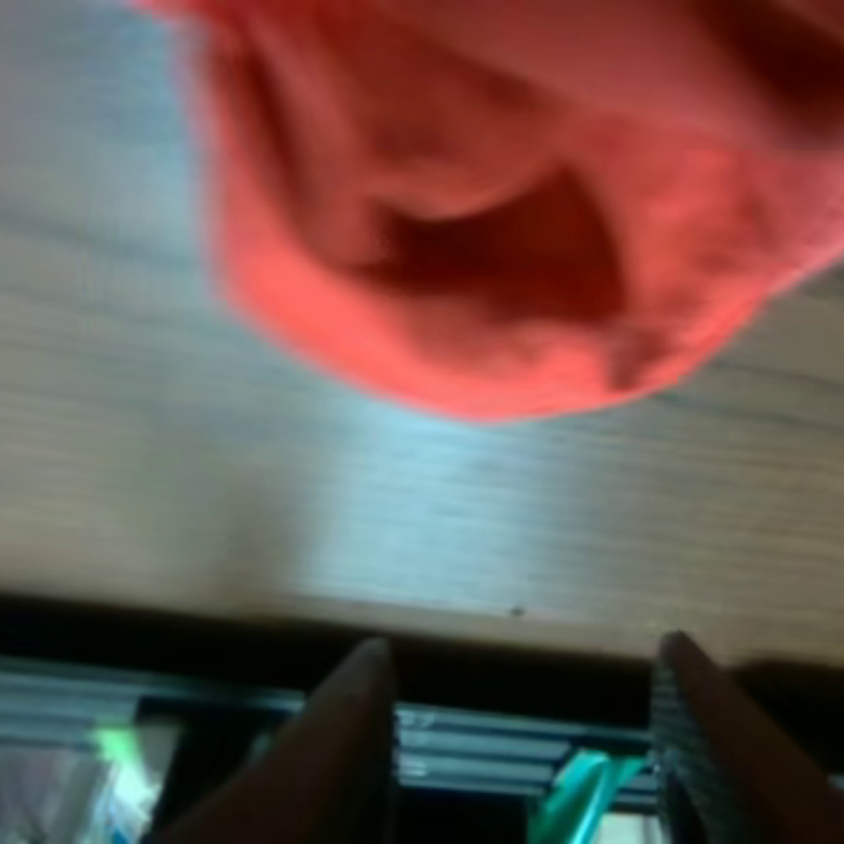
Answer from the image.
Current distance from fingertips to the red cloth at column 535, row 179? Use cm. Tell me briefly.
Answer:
The gap is 7.3 cm.
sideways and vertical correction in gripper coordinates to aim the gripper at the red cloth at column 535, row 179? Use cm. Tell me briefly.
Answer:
It's 0.2 cm to the right and 5.7 cm up.
